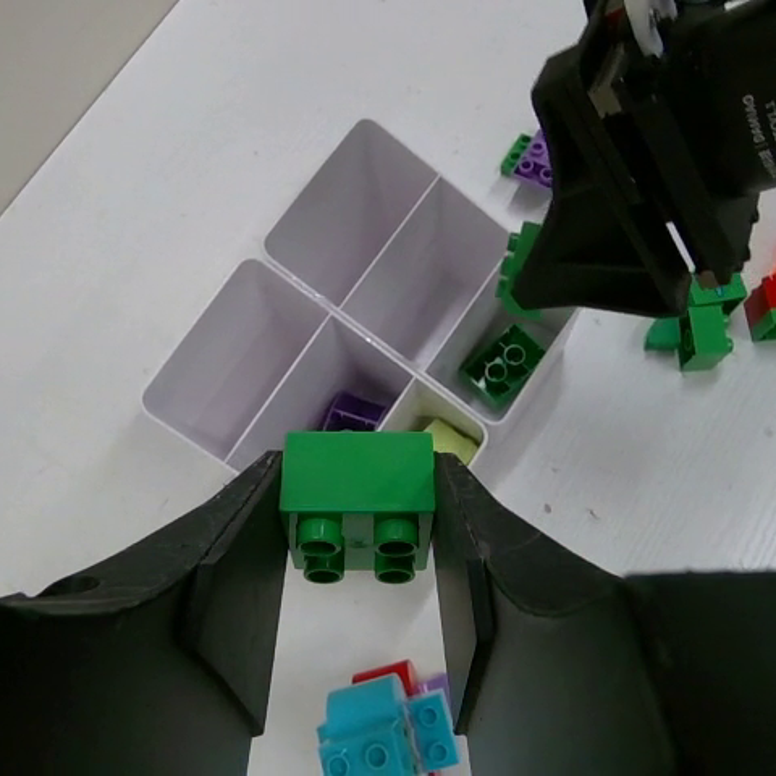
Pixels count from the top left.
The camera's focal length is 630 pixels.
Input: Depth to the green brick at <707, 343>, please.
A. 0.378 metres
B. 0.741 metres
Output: A
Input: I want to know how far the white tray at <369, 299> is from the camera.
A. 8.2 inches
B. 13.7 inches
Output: B
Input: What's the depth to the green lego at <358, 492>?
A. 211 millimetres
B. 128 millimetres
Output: B
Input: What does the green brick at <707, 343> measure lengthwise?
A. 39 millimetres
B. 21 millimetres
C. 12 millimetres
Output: A
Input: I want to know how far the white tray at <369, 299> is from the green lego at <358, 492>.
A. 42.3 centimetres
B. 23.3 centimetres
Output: B
